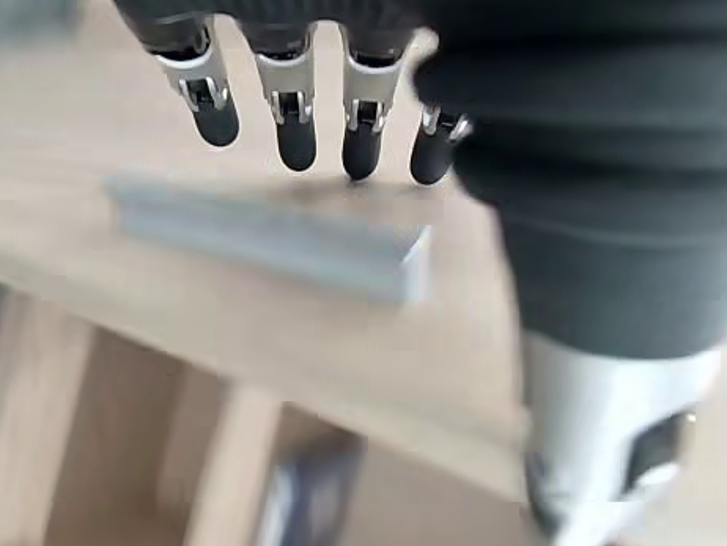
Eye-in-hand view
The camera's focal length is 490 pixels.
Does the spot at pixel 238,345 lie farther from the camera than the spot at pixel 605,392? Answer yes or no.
yes
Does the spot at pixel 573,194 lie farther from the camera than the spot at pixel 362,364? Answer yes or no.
no
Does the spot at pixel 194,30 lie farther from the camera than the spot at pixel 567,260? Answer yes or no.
yes
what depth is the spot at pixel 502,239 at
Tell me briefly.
The spot at pixel 502,239 sits 3.1 in from the camera.
